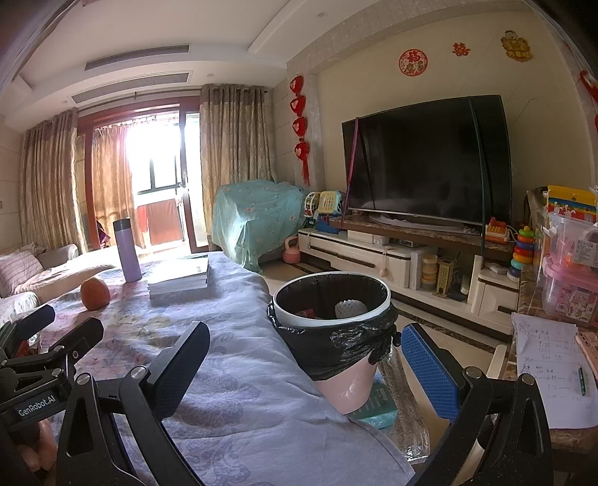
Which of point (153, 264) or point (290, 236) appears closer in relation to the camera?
point (153, 264)

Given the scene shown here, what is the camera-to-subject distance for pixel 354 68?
1.43m

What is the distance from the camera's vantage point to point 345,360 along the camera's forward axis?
313 millimetres

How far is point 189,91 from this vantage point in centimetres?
205.8

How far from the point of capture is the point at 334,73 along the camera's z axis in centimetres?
162.1

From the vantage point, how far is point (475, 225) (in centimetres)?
100.6

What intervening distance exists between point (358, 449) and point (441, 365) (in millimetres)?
154

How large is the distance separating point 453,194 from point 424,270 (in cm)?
46.6

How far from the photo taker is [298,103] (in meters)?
1.99

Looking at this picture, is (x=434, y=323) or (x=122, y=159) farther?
(x=122, y=159)

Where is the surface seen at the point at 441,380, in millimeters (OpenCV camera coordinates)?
(52, 47, 66)

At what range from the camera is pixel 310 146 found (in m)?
2.11

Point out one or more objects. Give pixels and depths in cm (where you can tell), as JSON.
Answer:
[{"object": "TV", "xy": [426, 165], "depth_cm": 113.7}, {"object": "black liner", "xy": [324, 352], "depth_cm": 31.3}, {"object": "side counter", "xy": [538, 310]}]

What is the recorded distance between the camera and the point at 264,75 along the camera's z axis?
2167 millimetres

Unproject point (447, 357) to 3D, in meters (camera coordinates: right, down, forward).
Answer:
(0.058, 0.040, 0.073)

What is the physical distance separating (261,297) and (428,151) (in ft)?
4.11

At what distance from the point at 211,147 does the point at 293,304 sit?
2618mm

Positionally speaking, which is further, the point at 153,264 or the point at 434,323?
the point at 434,323
